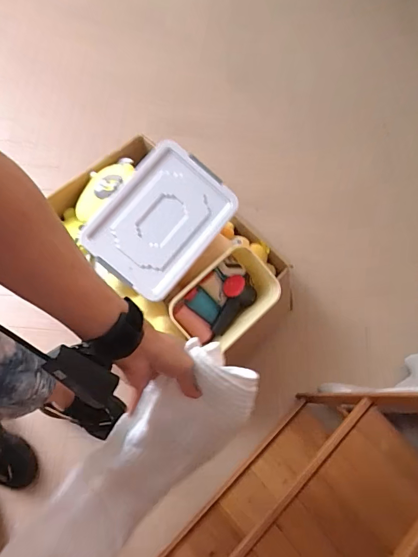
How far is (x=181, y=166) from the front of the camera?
0.891 meters

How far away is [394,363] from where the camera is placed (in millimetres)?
1285

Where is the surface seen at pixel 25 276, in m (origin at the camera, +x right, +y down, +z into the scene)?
(-0.154, -0.002, 0.321)

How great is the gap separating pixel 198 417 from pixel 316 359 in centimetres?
96.0

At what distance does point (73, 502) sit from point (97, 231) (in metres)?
0.553

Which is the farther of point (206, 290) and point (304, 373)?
point (304, 373)

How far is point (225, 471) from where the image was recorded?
3.545 feet

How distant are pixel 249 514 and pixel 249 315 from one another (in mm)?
529

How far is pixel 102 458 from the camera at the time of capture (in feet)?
2.356

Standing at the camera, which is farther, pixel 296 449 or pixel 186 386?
pixel 296 449

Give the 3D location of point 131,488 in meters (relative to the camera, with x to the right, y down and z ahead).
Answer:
(-0.141, 0.383, 0.695)

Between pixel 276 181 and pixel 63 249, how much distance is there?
129.5 cm

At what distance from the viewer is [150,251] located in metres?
0.859

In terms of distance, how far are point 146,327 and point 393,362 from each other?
1.142 metres

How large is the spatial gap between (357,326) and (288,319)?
248mm

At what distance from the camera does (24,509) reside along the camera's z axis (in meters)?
0.994

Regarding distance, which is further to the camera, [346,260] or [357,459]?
[346,260]

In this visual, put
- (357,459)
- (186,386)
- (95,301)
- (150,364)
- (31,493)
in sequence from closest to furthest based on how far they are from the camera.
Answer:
(95,301)
(150,364)
(186,386)
(357,459)
(31,493)

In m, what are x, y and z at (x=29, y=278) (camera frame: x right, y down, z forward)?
(-0.152, 0.000, 0.323)

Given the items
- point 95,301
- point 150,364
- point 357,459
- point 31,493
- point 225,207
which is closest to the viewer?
point 95,301

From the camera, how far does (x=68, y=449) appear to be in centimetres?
109.3

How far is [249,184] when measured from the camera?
1.496m

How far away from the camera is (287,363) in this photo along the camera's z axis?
1380mm
